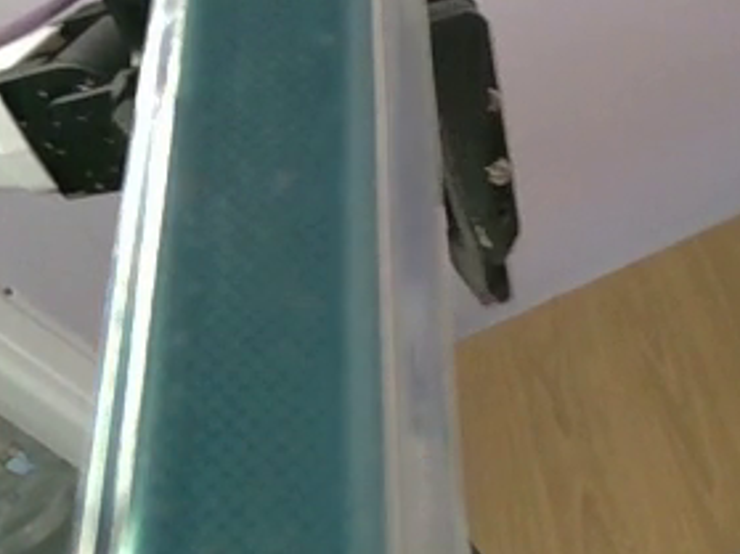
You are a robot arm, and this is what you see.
Query: Which lies at a shorter distance from the camera: the point at column 17, row 102 or the point at column 35, row 462?
Result: The point at column 17, row 102, it seems.
Query: What's the camera depth reading for the point at column 14, row 396 (mm)?
Result: Maybe 559 mm.
Query: Are the camera and the point at column 606, row 486 separated by more than 1400 mm?
Result: No
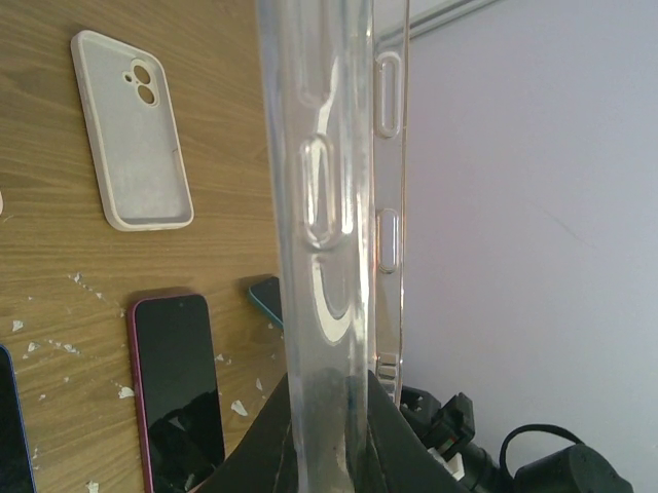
Query: Which lies at a shorter distance from the camera: the point at column 625, row 461 or the point at column 85, row 437?
Result: The point at column 85, row 437, it seems.
Query: What's the camera depth reading for the point at column 277, row 334 (mm)?
Result: Maybe 437 mm.
Query: Are the camera and the point at column 534, row 90 separated by more than 1000 mm?
Result: No
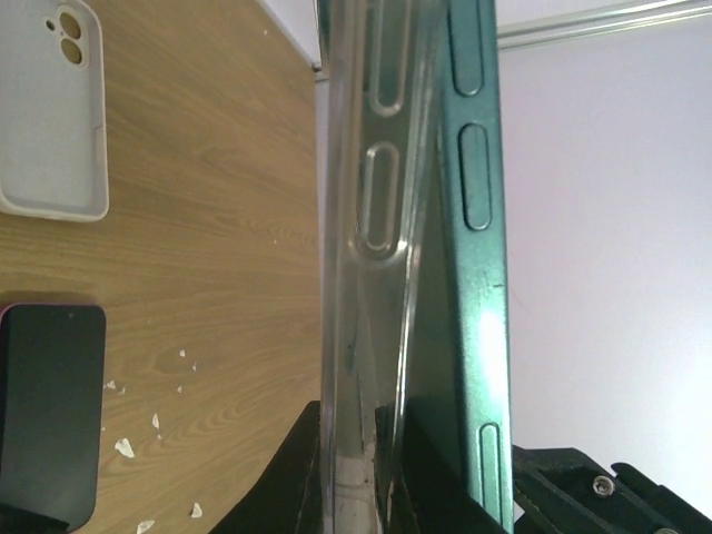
Query: Which lies at a shorter distance from the camera: the point at column 685, row 437 or the point at column 66, row 455?
Result: The point at column 66, row 455, it seems.
Query: What's the camera depth reading for the point at column 277, row 349 (mm)?
Result: Maybe 574 mm.
Query: Are the camera and the point at column 195, row 223 separated by more than 190 mm?
Result: Yes
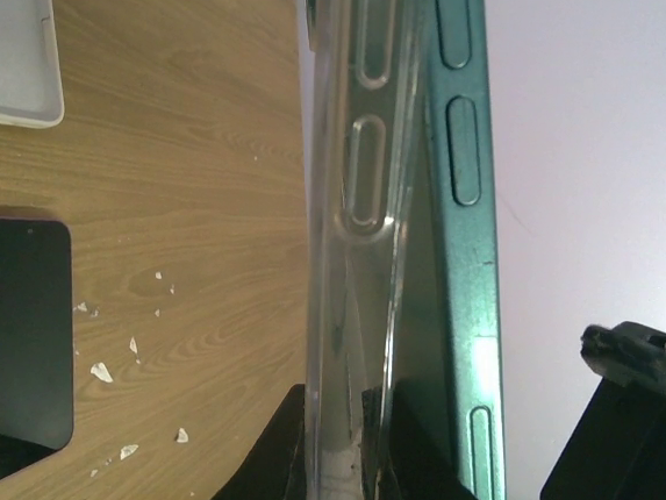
Query: Which lies at a shorter distance from the camera: the point at column 252, row 7 or the point at column 646, row 444?
Result: The point at column 646, row 444, it seems.
Query: What's the camera depth reading for the point at column 479, row 170 (mm)?
Result: Maybe 63 mm.
Query: Are the camera and the point at column 481, row 164 separated by more than 30 mm?
Result: Yes
